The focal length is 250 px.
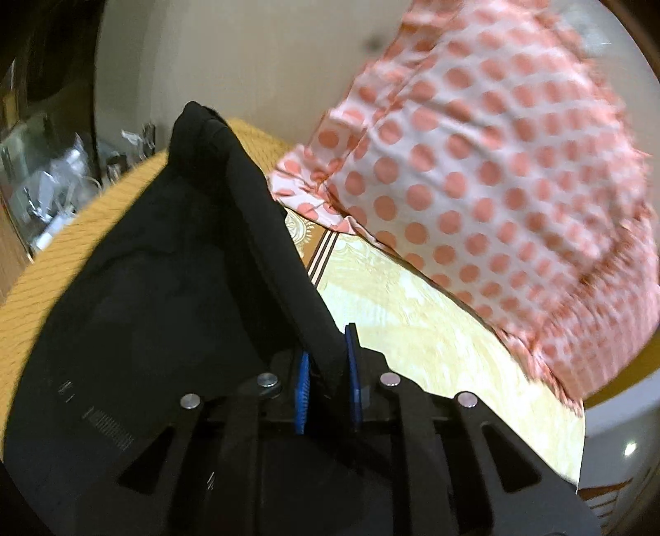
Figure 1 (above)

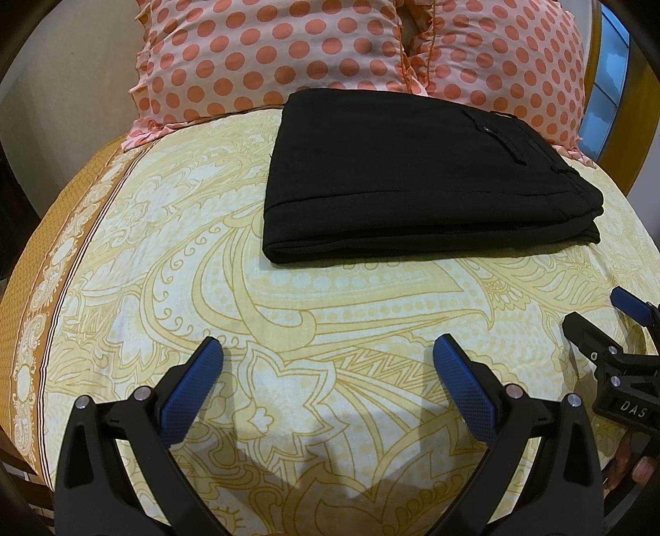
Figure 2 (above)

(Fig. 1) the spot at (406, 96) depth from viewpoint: 22 cm.
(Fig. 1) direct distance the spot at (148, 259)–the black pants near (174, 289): 3 cm.
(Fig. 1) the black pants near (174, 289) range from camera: 12 cm.
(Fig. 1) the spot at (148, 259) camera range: 12 cm.
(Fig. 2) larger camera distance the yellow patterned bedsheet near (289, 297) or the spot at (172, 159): The spot at (172, 159).
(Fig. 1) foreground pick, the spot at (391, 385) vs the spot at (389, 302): The spot at (391, 385).
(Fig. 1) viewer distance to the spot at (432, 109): 20 cm.
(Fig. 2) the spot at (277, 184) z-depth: 15 cm.
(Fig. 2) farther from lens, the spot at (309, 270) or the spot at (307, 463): The spot at (309, 270).
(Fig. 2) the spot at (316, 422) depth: 9 cm.
